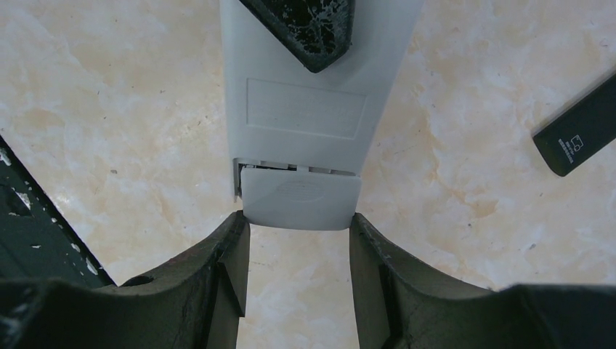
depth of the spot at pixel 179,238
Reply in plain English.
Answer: 23.1 centimetres from the camera.
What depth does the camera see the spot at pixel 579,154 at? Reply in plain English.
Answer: Roughly 22.4 centimetres.
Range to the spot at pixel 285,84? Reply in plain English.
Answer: The depth is 9.5 centimetres.
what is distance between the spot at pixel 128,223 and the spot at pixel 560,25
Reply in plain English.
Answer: Straight line: 33.5 centimetres.
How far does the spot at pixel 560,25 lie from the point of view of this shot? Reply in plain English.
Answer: It's 21.6 centimetres away.
